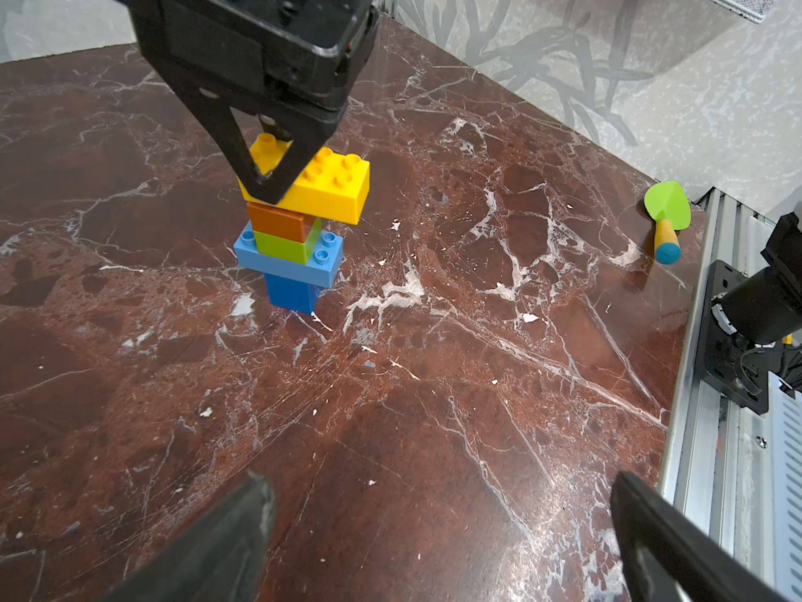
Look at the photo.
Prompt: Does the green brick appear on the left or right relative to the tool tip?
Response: left

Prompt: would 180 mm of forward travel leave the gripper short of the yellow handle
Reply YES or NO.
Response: YES.

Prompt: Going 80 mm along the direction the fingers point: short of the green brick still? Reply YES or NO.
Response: YES.

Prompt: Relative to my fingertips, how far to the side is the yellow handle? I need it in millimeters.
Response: 271 to the right

